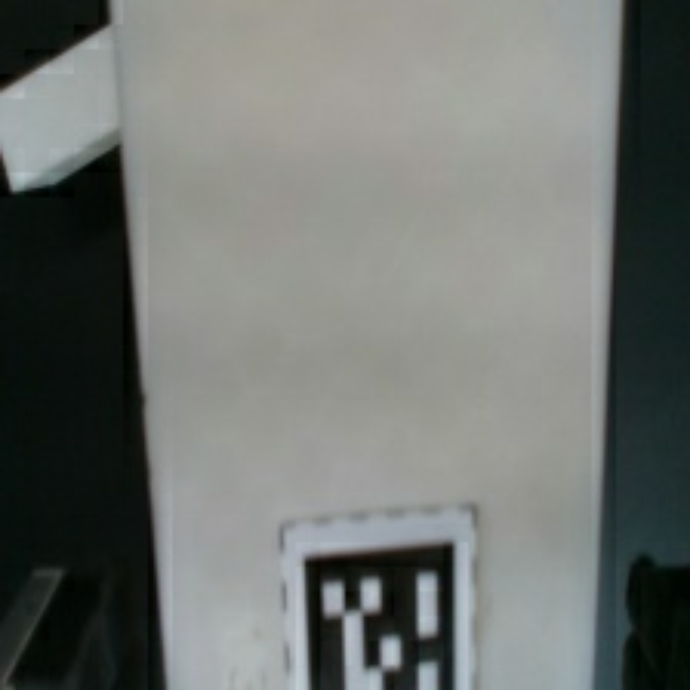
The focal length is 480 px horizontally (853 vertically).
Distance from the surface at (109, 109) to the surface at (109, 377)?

~7.7 centimetres

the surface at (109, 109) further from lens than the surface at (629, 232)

no

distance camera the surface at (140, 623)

~24.5 centimetres

